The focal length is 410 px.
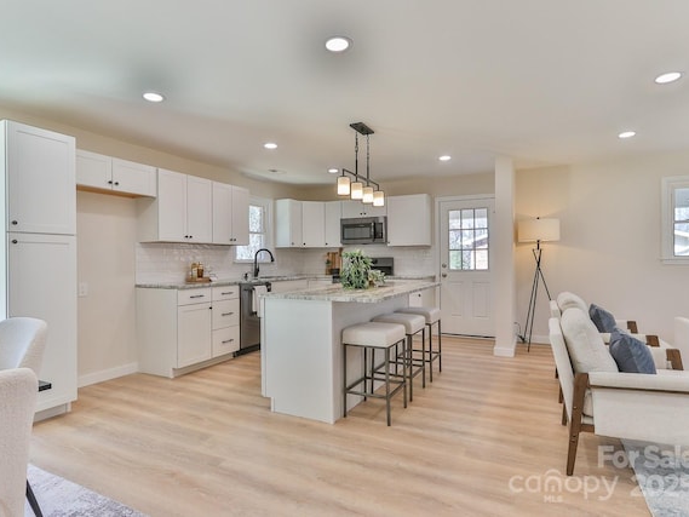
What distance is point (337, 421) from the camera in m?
2.97

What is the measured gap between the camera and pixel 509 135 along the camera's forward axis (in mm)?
4082

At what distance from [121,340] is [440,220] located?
4.57 metres

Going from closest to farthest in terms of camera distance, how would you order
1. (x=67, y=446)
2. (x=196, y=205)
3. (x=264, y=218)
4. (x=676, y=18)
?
(x=676, y=18)
(x=67, y=446)
(x=196, y=205)
(x=264, y=218)

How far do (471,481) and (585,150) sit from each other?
4.10 meters

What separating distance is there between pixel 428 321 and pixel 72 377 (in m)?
3.12

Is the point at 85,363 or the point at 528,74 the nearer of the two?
the point at 528,74

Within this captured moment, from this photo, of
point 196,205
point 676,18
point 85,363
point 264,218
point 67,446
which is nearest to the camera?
point 676,18

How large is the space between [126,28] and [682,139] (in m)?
5.23

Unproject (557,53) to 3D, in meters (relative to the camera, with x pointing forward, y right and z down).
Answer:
(2.45, 1.27, -1.22)

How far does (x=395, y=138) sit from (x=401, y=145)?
0.30 m

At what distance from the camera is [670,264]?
497 cm

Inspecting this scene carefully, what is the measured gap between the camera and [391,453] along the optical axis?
2.47 metres

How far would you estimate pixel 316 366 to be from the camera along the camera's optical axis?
9.96 ft

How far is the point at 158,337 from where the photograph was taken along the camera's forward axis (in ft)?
13.6

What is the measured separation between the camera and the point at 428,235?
6.07m

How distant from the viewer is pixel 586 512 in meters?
1.91

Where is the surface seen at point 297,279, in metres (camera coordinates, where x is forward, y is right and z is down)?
(6.04, -0.71, 0.31)

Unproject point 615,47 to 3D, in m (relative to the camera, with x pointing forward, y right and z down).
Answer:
(2.39, 1.57, -1.22)

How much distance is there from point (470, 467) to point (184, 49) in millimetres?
2898

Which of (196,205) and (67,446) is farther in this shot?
(196,205)

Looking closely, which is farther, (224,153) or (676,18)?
(224,153)

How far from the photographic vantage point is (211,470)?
2.28m
